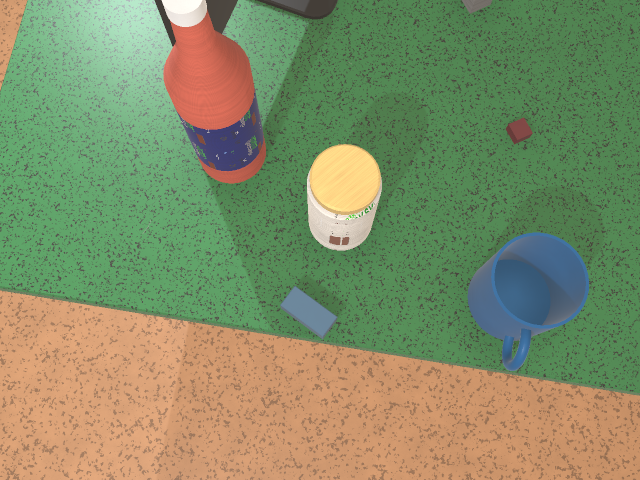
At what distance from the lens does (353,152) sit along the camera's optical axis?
0.63 m

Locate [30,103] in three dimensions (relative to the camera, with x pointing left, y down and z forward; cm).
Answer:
(33.2, -15.6, 80.3)

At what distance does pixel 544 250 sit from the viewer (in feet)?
2.28

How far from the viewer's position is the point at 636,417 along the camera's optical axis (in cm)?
144.4

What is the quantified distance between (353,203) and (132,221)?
0.28 metres

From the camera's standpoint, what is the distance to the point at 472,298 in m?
0.73

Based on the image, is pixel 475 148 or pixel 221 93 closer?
pixel 221 93

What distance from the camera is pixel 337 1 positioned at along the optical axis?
0.83 meters

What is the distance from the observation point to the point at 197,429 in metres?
1.44

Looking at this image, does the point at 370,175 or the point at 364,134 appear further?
the point at 364,134

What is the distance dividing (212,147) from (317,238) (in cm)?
15.1

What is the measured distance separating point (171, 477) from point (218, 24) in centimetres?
100.8

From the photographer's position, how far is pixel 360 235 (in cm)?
71.5

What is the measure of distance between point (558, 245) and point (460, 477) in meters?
0.89

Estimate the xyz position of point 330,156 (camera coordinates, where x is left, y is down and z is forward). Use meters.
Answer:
(-0.009, -0.075, 0.633)

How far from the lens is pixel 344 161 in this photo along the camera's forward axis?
632 mm

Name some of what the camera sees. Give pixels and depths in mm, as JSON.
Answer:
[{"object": "block", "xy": [519, 130], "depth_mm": 782}, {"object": "mug", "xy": [528, 291], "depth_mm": 747}]

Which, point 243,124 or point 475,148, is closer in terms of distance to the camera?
point 243,124
